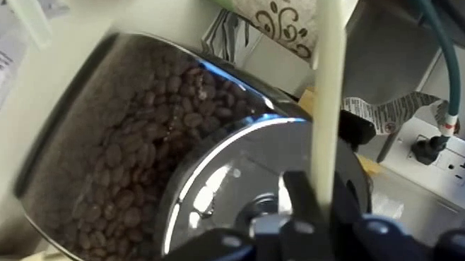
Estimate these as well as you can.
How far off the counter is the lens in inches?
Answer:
6.3 inches.
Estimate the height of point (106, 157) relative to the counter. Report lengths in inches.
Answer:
2.2 inches.
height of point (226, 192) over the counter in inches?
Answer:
4.8 inches.
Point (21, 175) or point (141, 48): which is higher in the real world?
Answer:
Point (141, 48).
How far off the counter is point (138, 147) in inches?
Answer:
2.7 inches.
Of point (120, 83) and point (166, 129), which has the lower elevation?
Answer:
Point (120, 83).
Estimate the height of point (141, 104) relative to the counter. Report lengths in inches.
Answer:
2.3 inches.
